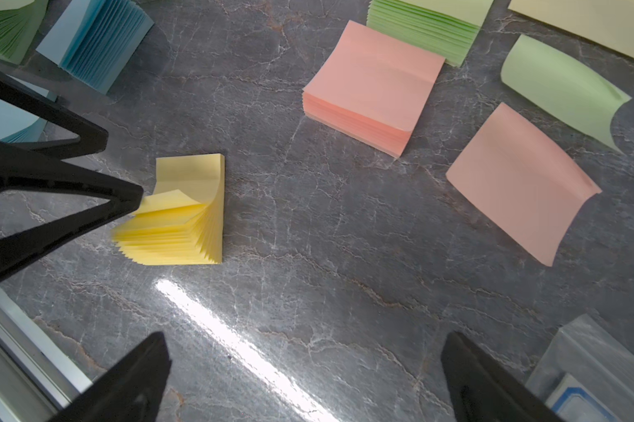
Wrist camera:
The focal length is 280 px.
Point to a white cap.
White cap not visible.
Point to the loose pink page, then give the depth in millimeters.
519,179, 185 mm
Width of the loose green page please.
Roughly 40 mm.
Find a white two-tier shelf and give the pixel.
Not found.
